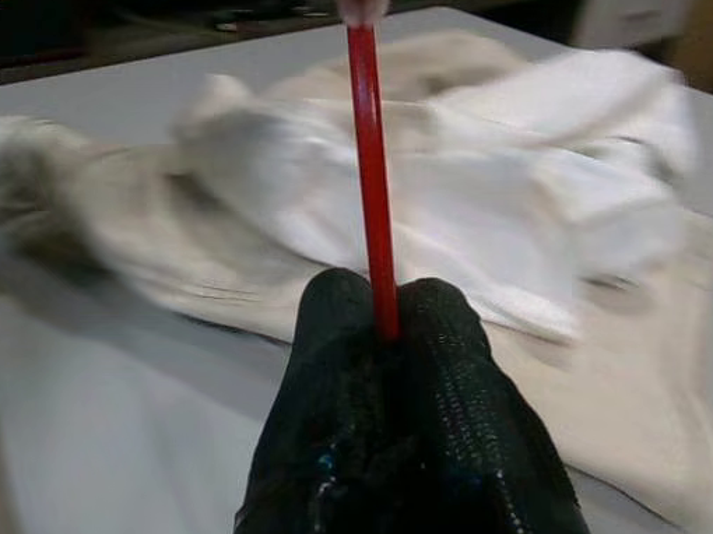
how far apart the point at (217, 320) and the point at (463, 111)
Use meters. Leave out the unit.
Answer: 0.169
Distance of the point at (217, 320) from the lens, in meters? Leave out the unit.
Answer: 0.263
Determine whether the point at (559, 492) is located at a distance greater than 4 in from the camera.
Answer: No.
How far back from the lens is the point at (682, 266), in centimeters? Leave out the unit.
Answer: 34.9
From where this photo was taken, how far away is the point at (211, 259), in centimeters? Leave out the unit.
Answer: 28.6
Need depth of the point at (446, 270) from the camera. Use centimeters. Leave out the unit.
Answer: 26.3
